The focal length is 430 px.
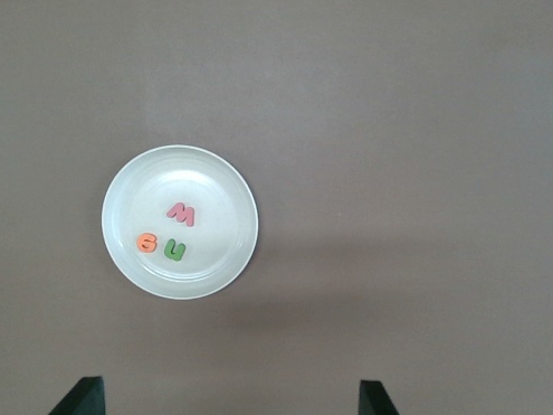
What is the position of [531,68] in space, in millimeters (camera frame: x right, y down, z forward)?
(320, -174, 559)

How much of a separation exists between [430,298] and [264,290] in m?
0.226

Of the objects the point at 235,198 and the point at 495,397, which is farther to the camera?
the point at 495,397

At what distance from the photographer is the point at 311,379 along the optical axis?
0.594m

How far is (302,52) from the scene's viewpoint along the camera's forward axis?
0.551 metres

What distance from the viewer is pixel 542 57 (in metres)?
0.558

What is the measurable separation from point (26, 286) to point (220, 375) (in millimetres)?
294

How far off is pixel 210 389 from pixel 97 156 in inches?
13.94

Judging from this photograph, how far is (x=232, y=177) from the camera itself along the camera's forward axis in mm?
547

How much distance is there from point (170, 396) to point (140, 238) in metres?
0.230

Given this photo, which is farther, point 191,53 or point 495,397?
point 495,397

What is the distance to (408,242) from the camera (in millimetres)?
578

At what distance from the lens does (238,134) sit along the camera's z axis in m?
0.559

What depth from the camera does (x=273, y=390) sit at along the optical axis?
0.594 meters

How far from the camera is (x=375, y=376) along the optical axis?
23.47 inches

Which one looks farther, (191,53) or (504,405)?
(504,405)

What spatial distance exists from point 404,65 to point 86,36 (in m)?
0.400

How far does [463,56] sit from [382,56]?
0.101m

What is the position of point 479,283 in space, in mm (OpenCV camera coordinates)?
(275, 103, 585)

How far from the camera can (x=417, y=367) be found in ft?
1.954

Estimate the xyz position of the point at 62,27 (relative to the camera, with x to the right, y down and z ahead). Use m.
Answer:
(-0.268, -0.224, 0.541)
